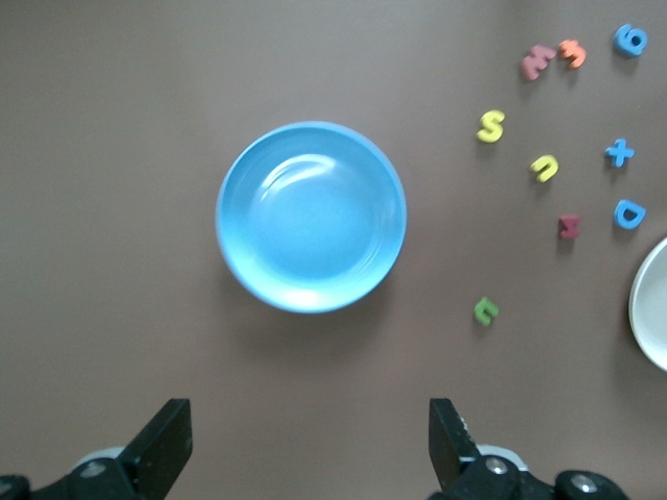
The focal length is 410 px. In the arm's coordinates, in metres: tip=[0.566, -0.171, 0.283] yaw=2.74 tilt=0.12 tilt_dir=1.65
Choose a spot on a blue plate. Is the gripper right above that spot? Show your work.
Blue plate: pixel (311, 217)
Spot straight below the gripper: (313, 260)
Offset right in the image ≈ -0.001 m
Offset up in the image ≈ 0.048 m
Image right, in the arm's axes = (cos(yaw), sin(yaw)) = (cos(2.74), sin(2.74)) = (-0.920, 0.391)
Image up, in the arm's axes = (-sin(yaw), cos(yaw)) = (-0.391, -0.920)
Move = offset right * image right + offset up * image up = -0.001 * (-0.920, 0.391) + 0.048 * (-0.391, -0.920) = (-0.018, -0.045) m
Target = tip + move = (0.566, -0.171) + (-0.018, -0.045) = (0.548, -0.216) m
Distance to move = sqrt((-0.018)^2 + (-0.045)^2) = 0.048 m
Lined up (within 0.02 m)? 0.048 >= 0.02, so no
